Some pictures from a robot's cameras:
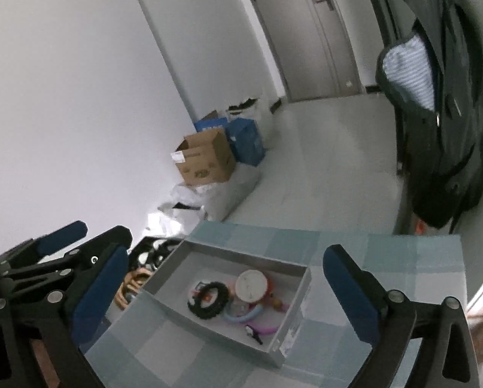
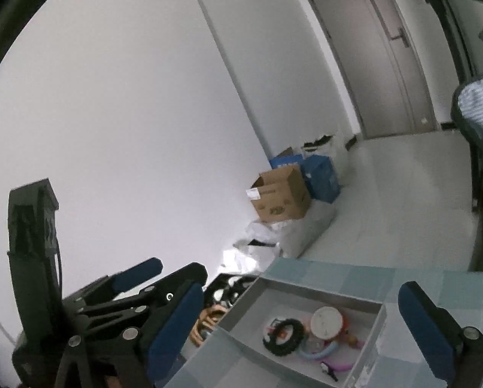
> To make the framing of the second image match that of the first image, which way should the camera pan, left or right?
Right.
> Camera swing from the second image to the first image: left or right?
Right.
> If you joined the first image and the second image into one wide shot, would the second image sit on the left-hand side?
Yes.
